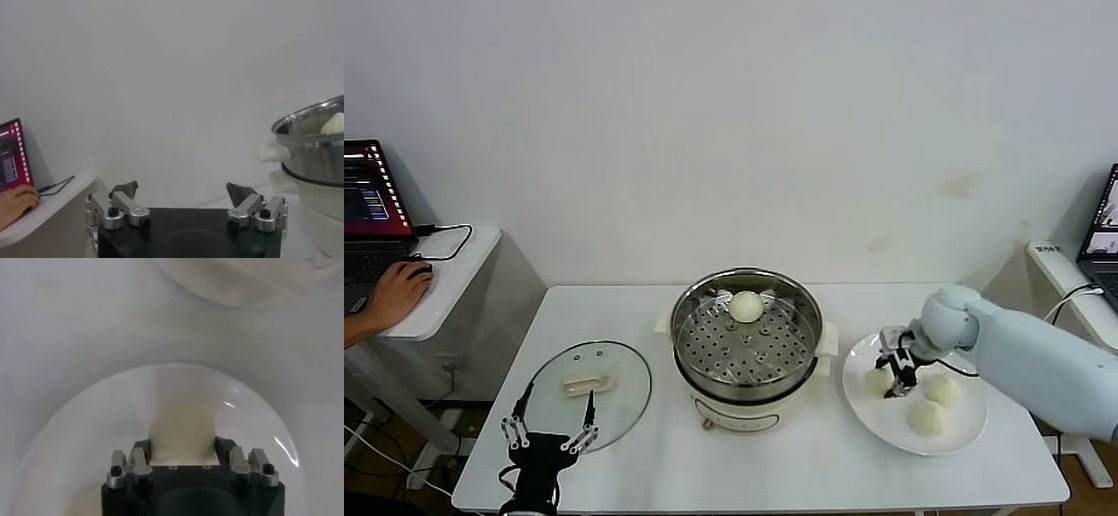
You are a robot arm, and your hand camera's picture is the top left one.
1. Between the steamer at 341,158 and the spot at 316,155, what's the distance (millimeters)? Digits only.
30
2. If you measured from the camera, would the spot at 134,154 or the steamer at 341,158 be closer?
steamer at 341,158
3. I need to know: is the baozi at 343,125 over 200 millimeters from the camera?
yep
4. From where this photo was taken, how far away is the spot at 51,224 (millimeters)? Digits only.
788
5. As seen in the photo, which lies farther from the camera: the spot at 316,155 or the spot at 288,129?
spot at 288,129
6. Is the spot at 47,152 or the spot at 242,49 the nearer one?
spot at 242,49
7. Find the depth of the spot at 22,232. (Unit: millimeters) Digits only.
431
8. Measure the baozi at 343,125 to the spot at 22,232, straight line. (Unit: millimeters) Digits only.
632
